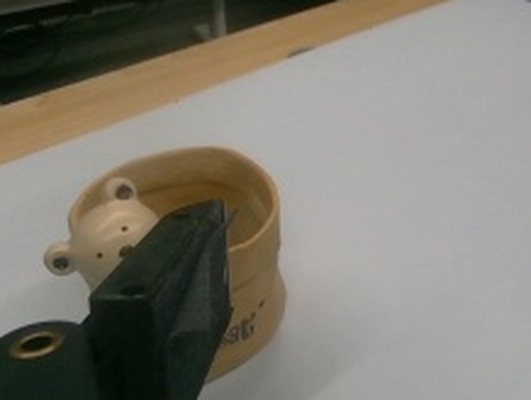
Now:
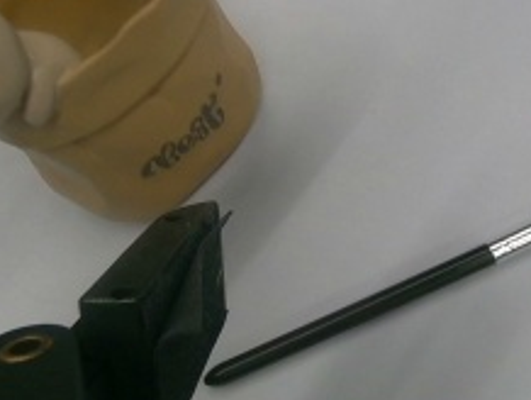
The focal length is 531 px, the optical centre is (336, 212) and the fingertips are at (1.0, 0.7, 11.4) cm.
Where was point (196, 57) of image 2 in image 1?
[255, 284]
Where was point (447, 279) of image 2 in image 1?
out of view
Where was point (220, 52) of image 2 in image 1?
[269, 286]
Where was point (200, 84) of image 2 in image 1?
[249, 303]
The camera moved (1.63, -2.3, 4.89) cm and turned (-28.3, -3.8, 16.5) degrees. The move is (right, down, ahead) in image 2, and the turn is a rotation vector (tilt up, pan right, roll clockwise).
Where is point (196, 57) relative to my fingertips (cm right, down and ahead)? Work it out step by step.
In image 1: (255, 284)
Lens distortion: small
With the camera's turn undone = (255, 284) rotated by (28.3, 3.8, -16.5) degrees = (273, 33)
Shift in x = 273 - 196 = 77 px
Pixels from centre = 273 - 336 = -63 px
Depth = (focal length · move right - pixels from centre · move ahead) / shift = (531 · 1.63 - (-63) · 4.89) / 77 = (865.53 - (-308.07)) / 77 = 1173.6 / 77 = 15.2 cm
Right of the camera = (x - centre x) · depth / focal length = (196 - 336) · 15.2 / 531 = -4.0 cm
Down from the camera = (y - centre y) · depth / focal length = (57 - 212) · 15.2 / 531 = -4.4 cm
Offset = (right, down, depth) - fingertips = (-4.0, -4.4, 15.2) - (1.0, 0.7, 11.4) = (-5.0, -5.1, 3.8) cm
Would the fingertips close on that exact spot? no
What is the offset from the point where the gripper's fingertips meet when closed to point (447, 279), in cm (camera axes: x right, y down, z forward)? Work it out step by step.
In image 1: out of view, so can't triangulate
Depth ≈ 17.2 cm
Right of the camera = (x - centre x) · depth / focal length = (447 - 336) · 17.2 / 531 = 3.6 cm
Down from the camera = (y - centre y) · depth / focal length = (279 - 212) · 17.2 / 531 = 2.2 cm
Offset = (right, down, depth) - fingertips = (3.6, 2.2, 17.2) - (1.0, 0.7, 11.4) = (2.6, 1.5, 5.8) cm
Would the fingertips close on that exact spot? no
